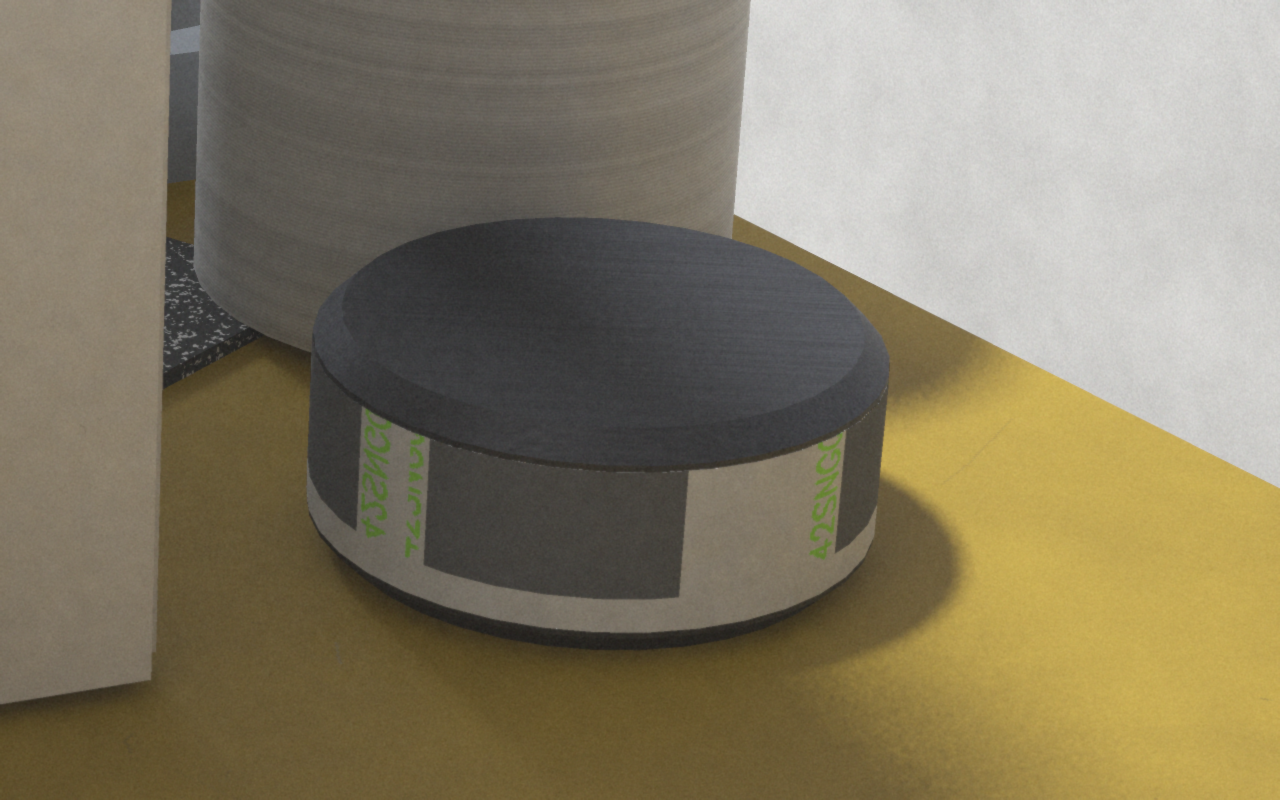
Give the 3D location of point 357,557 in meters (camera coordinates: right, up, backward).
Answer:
(-0.041, -0.023, -0.651)

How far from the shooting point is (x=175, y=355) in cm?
71.9

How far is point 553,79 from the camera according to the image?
700 mm

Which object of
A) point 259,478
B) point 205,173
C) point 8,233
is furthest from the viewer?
point 205,173

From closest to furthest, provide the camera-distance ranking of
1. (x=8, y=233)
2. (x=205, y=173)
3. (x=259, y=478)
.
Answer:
(x=8, y=233) → (x=259, y=478) → (x=205, y=173)

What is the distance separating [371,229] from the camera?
0.711 meters

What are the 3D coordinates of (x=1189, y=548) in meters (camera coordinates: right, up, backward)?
(0.083, -0.023, -0.686)

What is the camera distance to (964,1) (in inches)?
45.67

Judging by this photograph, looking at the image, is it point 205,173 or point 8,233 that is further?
point 205,173

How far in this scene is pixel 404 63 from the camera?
69.8 centimetres

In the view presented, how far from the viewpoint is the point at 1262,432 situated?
111.1 cm

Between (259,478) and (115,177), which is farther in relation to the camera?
(259,478)

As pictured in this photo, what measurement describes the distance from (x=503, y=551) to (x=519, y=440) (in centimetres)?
1.7

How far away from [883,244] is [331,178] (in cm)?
50.8

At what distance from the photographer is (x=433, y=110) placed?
700 millimetres

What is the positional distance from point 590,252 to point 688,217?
0.046 meters

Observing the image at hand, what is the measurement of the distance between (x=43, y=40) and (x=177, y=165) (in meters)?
0.219

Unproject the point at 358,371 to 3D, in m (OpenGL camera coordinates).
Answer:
(-0.040, 0.004, -0.645)

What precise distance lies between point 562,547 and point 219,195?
4.97 inches

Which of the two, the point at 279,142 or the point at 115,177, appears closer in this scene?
the point at 115,177

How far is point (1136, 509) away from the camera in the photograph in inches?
27.45

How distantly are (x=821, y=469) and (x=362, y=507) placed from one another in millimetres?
66

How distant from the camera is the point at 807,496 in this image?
2.107 ft
